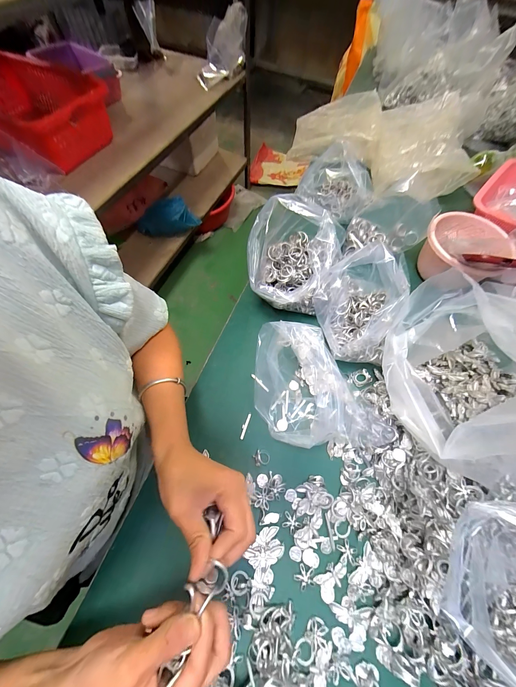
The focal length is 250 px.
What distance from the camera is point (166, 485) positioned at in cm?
23.1

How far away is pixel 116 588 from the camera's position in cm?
28.9

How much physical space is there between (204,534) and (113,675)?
8.9 centimetres

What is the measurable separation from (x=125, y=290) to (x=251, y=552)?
0.330m

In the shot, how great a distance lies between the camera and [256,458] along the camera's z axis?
35.1 cm

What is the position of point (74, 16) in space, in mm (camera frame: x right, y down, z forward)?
(-860, -1538, 1198)

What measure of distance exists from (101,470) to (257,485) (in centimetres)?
20.1

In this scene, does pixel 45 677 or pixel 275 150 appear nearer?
pixel 45 677

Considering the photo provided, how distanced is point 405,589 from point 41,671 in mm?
351

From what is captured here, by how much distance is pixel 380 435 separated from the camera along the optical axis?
36.0 centimetres

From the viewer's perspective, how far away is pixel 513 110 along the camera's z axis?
63.9cm

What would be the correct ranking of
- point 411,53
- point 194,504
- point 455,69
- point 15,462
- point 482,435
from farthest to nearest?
point 411,53
point 455,69
point 482,435
point 194,504
point 15,462

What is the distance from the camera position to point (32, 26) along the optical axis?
1.250 m

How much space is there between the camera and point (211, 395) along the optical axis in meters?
0.399

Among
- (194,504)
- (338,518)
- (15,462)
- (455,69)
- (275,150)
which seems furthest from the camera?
(275,150)

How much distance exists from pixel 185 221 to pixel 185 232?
0.186 feet

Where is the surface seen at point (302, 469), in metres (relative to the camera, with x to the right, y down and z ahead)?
(0.062, 0.176, 0.355)

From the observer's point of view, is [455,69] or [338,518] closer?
[338,518]

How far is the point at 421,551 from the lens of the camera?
0.929 ft

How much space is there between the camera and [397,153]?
597mm

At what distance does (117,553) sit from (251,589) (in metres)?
0.163

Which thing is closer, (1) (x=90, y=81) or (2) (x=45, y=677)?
(2) (x=45, y=677)

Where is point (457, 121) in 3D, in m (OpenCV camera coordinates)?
(0.473, -0.526, 0.604)
